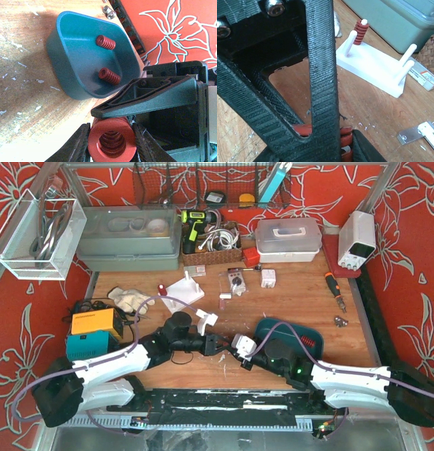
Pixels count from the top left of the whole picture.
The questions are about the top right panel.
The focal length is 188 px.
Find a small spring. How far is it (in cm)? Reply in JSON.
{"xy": [360, 31], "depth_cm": 43.0}
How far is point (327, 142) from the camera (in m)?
0.064
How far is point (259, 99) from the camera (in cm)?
6.5
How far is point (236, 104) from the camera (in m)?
0.064
